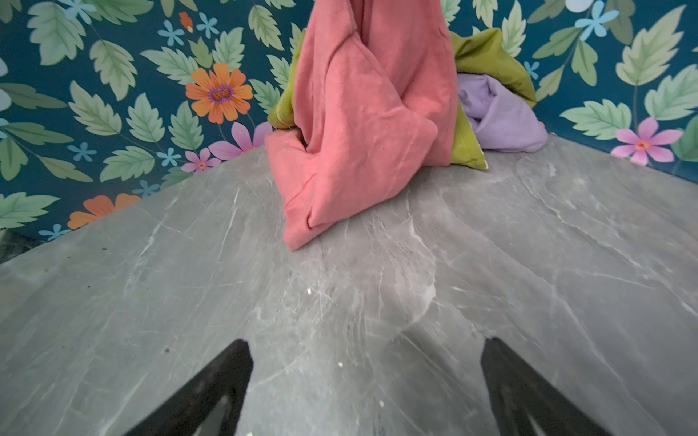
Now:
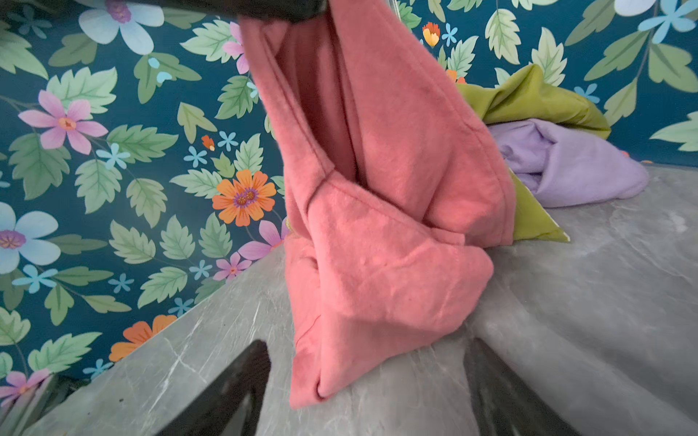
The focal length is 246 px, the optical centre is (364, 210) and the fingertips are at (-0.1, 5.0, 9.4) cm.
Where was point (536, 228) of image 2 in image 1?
[468, 152]
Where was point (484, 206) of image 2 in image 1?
[437, 104]
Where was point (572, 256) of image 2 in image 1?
[486, 182]
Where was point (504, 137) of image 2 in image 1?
[463, 84]
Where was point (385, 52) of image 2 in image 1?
out of view
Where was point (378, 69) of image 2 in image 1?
out of view
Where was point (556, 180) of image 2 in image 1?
[489, 124]
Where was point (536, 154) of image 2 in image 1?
[482, 102]
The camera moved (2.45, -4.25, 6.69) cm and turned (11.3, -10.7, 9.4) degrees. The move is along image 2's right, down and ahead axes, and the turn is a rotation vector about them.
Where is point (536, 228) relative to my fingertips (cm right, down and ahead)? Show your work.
Same point in image 1: (468, 152)
Lens distortion: small, but non-square pixels can throw off triangulation
Estimated depth ≈ 22.1 cm
Right of the camera = (x − centre x) × depth / focal length = (536 − 364) × 22.1 / 246 = 15.5 cm
Down from the camera = (y − centre y) × depth / focal length = (228 − 210) × 22.1 / 246 = 1.6 cm
Offset = (right, down, depth) − fingertips = (15.5, 1.6, 22.1) − (-0.1, 5.0, 9.4) = (15.6, -3.4, 12.7) cm
Between the fingers? no
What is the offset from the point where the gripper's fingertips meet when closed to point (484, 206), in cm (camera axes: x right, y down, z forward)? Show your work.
Same point in image 1: (437, 104)
Lens distortion: small, but non-square pixels can throw off triangulation
Estimated depth ≈ 14.4 cm
Right of the camera = (x − centre x) × depth / focal length = (484 − 364) × 14.4 / 246 = 7.0 cm
Down from the camera = (y − centre y) × depth / focal length = (206 − 210) × 14.4 / 246 = -0.2 cm
Offset = (right, down, depth) − fingertips = (7.0, -0.2, 14.4) − (-0.1, 5.0, 9.4) = (7.1, -5.2, 5.0) cm
Between the fingers? no
